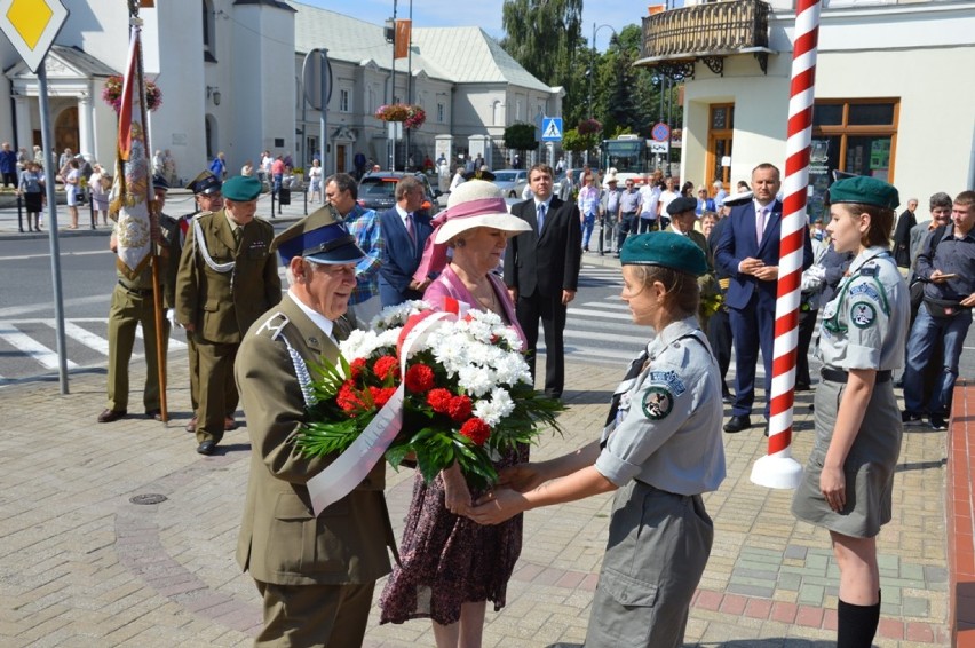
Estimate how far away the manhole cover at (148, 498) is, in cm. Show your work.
Edge pixels: (129, 500), (167, 497)
Physical span ≈ 25.9 cm
Span in pixels = √((167 − 129)² + (500 − 497)²) = 38 px
Focal length ≈ 950 px
Depth = focal length × physical span / span in pixels = 950 × 25.9 / 38 = 647.5 cm
